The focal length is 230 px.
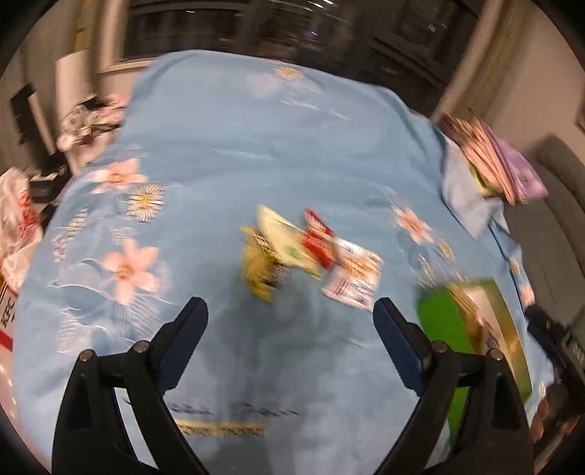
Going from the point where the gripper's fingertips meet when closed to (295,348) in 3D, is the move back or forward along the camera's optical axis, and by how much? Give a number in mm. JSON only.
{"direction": "forward", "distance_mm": 95}

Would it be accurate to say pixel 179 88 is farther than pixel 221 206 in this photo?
Yes

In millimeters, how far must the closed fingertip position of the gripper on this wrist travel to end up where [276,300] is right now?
135

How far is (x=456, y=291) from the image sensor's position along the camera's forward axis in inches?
9.35

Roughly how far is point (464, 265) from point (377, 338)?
35.6 cm

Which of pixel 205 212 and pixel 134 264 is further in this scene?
pixel 205 212

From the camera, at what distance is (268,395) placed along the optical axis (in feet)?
0.602

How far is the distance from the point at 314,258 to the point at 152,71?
0.561m

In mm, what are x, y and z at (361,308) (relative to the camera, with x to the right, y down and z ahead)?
(92, 92, 281)

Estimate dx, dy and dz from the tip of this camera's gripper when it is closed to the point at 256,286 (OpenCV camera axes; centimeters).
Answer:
(-4.0, 1.7, 11.4)

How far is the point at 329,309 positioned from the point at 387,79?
136.3 cm

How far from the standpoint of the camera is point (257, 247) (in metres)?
0.242

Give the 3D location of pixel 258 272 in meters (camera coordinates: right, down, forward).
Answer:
(-0.036, 0.034, 0.232)

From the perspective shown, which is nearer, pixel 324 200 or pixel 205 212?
pixel 205 212

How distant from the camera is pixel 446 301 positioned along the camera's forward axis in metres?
0.243

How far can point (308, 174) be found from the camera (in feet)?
1.457

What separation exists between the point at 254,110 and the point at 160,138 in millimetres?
222

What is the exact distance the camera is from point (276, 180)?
402mm

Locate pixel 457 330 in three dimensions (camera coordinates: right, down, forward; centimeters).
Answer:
(21.2, 11.8, 21.5)

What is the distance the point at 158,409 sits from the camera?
0.040m

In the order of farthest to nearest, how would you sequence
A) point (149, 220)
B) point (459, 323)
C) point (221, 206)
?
point (221, 206), point (149, 220), point (459, 323)

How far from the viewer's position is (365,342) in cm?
24.9

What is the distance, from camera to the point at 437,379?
0.167 feet

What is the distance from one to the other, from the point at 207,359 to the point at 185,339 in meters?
0.139

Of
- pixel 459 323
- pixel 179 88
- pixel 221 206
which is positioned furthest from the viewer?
pixel 179 88

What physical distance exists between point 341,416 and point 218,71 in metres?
0.663

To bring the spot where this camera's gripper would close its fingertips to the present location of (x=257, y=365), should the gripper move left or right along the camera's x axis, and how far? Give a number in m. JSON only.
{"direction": "left", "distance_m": 0.036}
